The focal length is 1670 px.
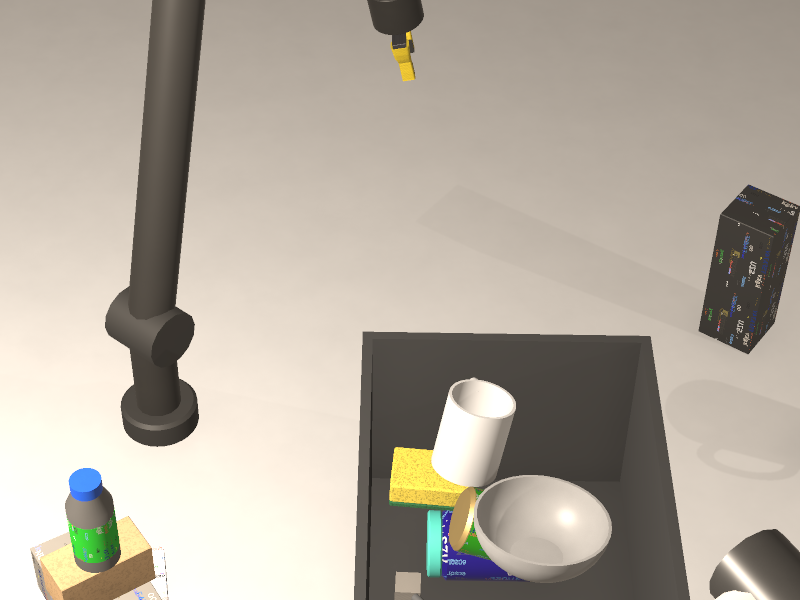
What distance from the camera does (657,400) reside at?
1675 mm

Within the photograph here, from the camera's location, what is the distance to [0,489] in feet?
6.119

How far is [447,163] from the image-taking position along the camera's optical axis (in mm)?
2313

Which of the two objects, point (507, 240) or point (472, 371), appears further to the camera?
point (507, 240)

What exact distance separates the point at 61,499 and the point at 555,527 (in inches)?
22.32

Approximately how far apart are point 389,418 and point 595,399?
0.732 feet

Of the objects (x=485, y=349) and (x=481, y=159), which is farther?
(x=481, y=159)

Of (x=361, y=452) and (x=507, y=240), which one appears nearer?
(x=361, y=452)

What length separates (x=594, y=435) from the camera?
6.010 feet

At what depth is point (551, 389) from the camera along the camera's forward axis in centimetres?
178.4

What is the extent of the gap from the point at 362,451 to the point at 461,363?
19.0 cm

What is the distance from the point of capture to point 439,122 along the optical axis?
2.382 metres

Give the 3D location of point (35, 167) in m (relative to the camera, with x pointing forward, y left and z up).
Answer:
(2.293, 0.499, 0.181)

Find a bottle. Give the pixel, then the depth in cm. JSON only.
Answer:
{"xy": [92, 522], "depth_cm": 155.6}

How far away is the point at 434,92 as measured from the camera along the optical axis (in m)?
2.436

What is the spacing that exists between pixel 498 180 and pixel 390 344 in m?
0.602

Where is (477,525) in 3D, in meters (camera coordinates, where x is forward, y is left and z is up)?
(1.581, -0.073, -0.213)

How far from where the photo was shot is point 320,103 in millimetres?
2412
